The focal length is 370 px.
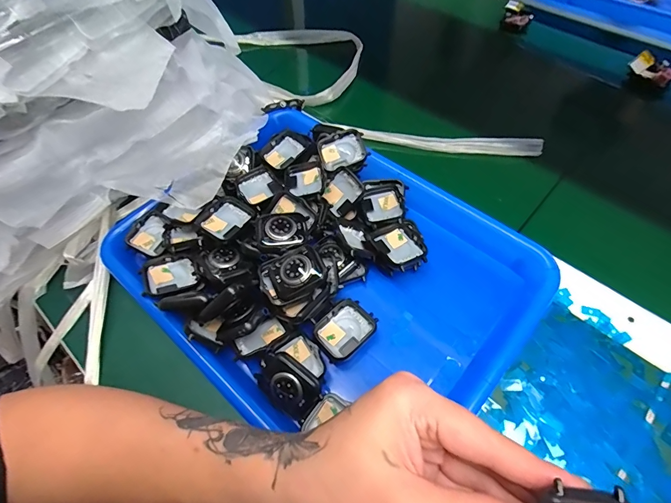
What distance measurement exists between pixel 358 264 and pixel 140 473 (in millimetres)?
204

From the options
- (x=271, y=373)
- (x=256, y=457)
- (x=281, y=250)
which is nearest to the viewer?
(x=256, y=457)

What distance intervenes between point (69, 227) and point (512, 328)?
0.393m

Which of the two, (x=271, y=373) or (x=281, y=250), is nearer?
(x=271, y=373)

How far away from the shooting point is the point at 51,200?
313mm

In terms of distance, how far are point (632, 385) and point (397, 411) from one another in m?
0.217

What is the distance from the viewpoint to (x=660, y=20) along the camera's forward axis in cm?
50.0

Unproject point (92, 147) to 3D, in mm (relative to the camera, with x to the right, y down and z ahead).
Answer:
(-209, -89, 321)

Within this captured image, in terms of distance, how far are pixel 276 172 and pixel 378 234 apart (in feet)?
0.385

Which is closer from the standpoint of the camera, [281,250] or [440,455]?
[440,455]

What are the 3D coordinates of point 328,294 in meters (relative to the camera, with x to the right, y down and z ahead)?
(-0.005, 0.033, 0.291)

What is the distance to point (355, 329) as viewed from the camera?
11.62 inches

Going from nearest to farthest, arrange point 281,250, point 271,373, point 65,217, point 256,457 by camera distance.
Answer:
point 256,457 < point 271,373 < point 281,250 < point 65,217

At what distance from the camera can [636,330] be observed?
0.971ft

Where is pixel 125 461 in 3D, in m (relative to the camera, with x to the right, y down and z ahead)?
(-0.119, 0.119, 0.213)

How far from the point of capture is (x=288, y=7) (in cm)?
87.7

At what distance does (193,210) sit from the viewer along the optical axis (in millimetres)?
341

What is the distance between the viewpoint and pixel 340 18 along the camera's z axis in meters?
1.761

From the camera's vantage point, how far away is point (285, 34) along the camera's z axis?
1.792 feet

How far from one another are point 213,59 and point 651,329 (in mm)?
446

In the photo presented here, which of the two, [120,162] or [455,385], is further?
[120,162]

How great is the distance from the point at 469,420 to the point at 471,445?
10mm

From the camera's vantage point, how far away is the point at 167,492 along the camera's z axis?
0.211 m
